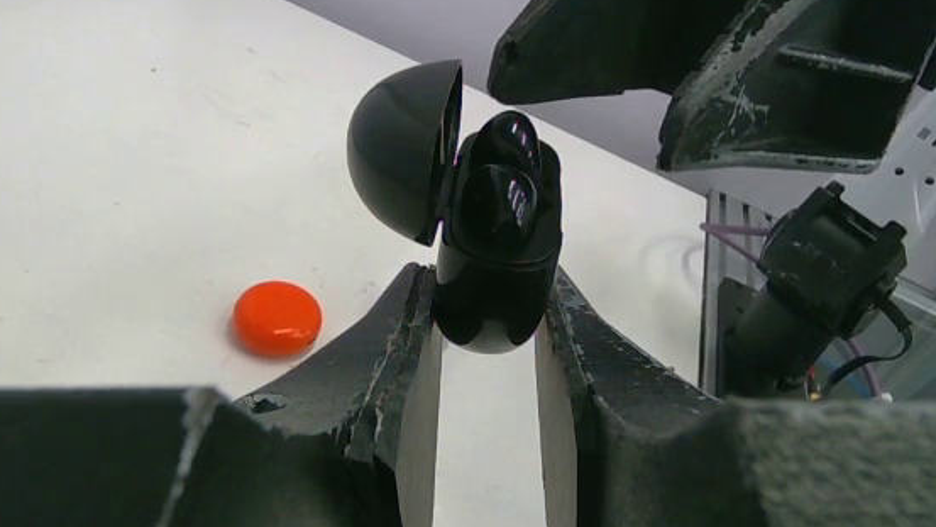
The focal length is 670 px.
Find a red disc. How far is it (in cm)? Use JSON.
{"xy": [276, 314], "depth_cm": 37.0}
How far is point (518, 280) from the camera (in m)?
0.109
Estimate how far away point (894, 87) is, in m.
0.155
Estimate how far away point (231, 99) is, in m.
0.583
